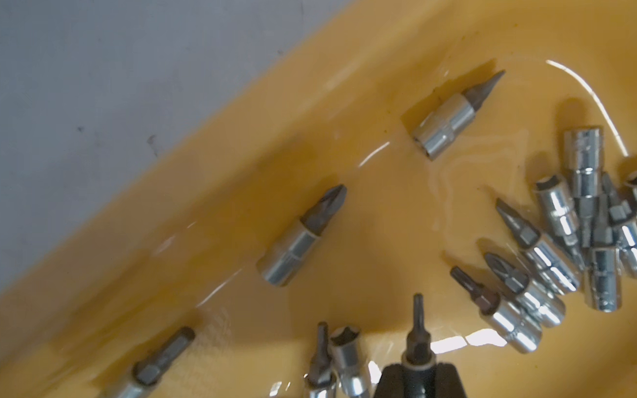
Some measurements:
How much distance separates the camera from the spot at pixel x=594, y=356 (cm)? 11.2 cm
What's the range from the camera to the spot at pixel x=381, y=146 (cm)? 10.1 cm
I want to know how far the spot at pixel x=148, y=154 is from the spot at pixel x=381, y=146. Measure in cm. 6.9 cm
please estimate depth for the spot at pixel x=148, y=154
Measure in cm. 10.9 cm
